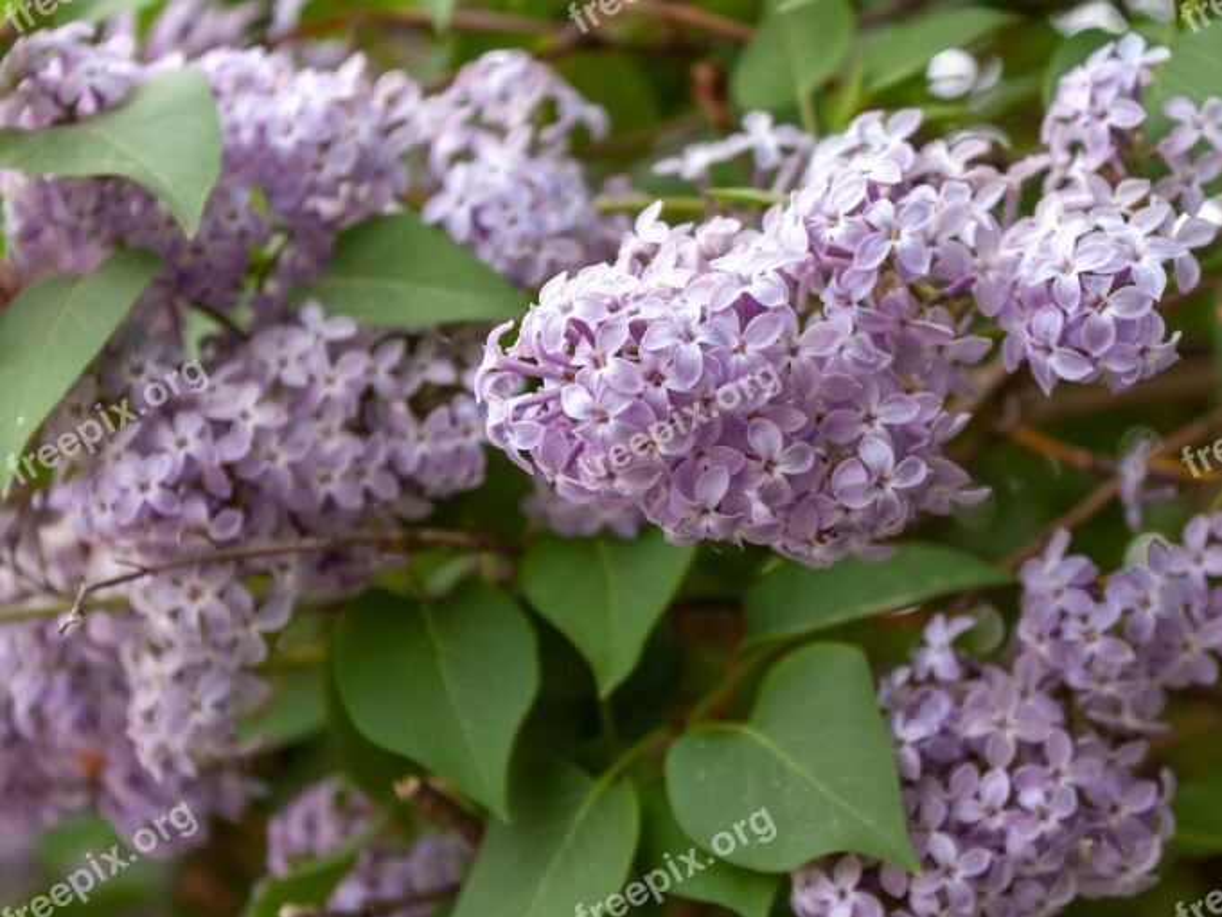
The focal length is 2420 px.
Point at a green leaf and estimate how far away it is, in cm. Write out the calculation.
Position in the image: (859, 590)
Edges: (744, 612), (1000, 569)
Span in pixels = √((1000 − 744)² + (612 − 569)²) = 260 px
True span ≈ 6.1 cm
Distance = focal length × true span / span in pixels = 2420 × 6.1 / 260 = 56.8 cm
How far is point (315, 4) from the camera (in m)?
0.705
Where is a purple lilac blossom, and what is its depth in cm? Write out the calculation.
Position in the image: (843, 324)
Edges: (509, 454), (1215, 119)
Span in pixels = √((1215 − 509)² + (454 − 119)²) = 781 px
True span ≈ 15.7 cm
Distance = focal length × true span / span in pixels = 2420 × 15.7 / 781 = 48.6 cm
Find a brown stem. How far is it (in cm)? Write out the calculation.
Position in the image: (293, 551)
Edges: (81, 587), (516, 547)
Span in pixels = √((516 − 81)² + (587 − 547)²) = 437 px
True span ≈ 10.3 cm
Distance = focal length × true span / span in pixels = 2420 × 10.3 / 437 = 57.0 cm
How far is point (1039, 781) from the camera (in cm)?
52.5
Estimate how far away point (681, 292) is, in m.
0.471
